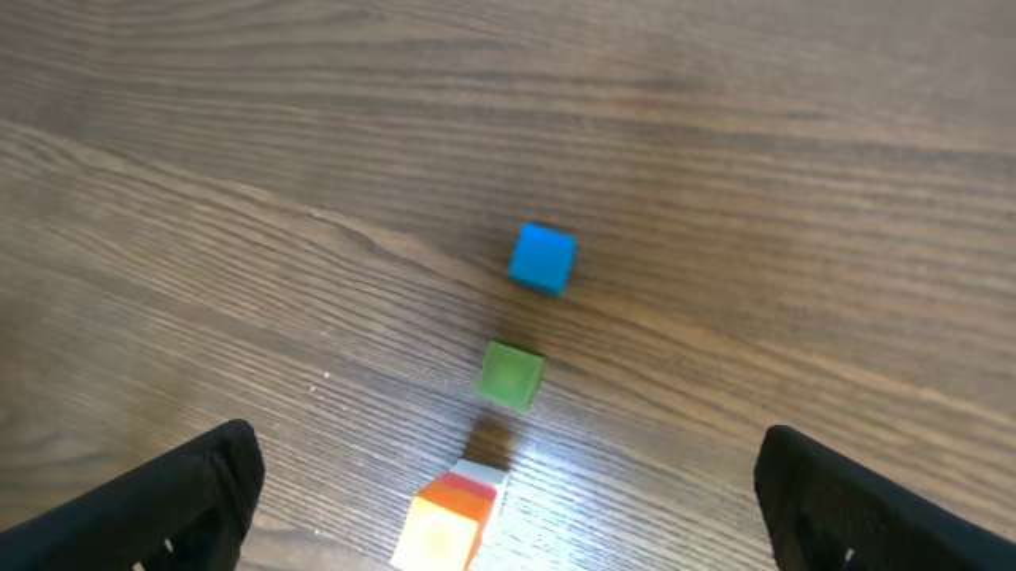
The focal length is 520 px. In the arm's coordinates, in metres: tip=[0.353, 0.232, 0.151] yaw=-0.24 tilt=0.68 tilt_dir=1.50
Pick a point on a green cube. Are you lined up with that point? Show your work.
Green cube: pixel (511, 376)
Going straight down, the gripper lands at: (551, 408)
Error right in the image ~ -0.017 m
Error up in the image ~ 0.015 m
Image right, in the arm's axes = (cos(yaw), sin(yaw)) = (cos(-0.24), sin(-0.24)) = (0.971, -0.238)
Image up, in the arm's axes = (-sin(yaw), cos(yaw)) = (0.238, 0.971)
Move = error right * image right + error up * image up = -0.017 * (0.971, -0.238) + 0.015 * (0.238, 0.971) = (-0.013, 0.019) m
Target = tip + move = (0.353, 0.232) + (-0.013, 0.019) = (0.340, 0.251) m
Length of the move = sqrt((-0.013)**2 + 0.019**2) = 0.023 m
Lined up (within 0.02 m)? 0.023 >= 0.02, so no
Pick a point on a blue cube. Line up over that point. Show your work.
Blue cube: pixel (542, 259)
Going straight down, the gripper lands at: (551, 408)
Error right in the image ~ -0.004 m
Error up in the image ~ 0.070 m
Image right, in the arm's axes = (cos(yaw), sin(yaw)) = (cos(-0.24), sin(-0.24)) = (0.971, -0.238)
Image up, in the arm's axes = (-sin(yaw), cos(yaw)) = (0.238, 0.971)
Move = error right * image right + error up * image up = -0.004 * (0.971, -0.238) + 0.070 * (0.238, 0.971) = (0.013, 0.069) m
Target = tip + move = (0.353, 0.232) + (0.013, 0.069) = (0.366, 0.301) m
Length of the move = sqrt(0.013**2 + 0.069**2) = 0.070 m
Lined up to begin with (within 0.02 m)? 0.070 >= 0.02, so no
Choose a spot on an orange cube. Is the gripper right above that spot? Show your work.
Orange cube: pixel (457, 506)
Going straight down, the gripper lands at: (551, 408)
Error right in the image ~ -0.031 m
Error up in the image ~ -0.033 m
Image right, in the arm's axes = (cos(yaw), sin(yaw)) = (cos(-0.24), sin(-0.24)) = (0.971, -0.238)
Image up, in the arm's axes = (-sin(yaw), cos(yaw)) = (0.238, 0.971)
Move = error right * image right + error up * image up = -0.031 * (0.971, -0.238) + (-0.033) * (0.238, 0.971) = (-0.038, -0.025) m
Target = tip + move = (0.353, 0.232) + (-0.038, -0.025) = (0.315, 0.207) m
Length of the move = sqrt((-0.038)**2 + (-0.025)**2) = 0.045 m
Lined up (within 0.02 m)? 0.045 >= 0.02, so no
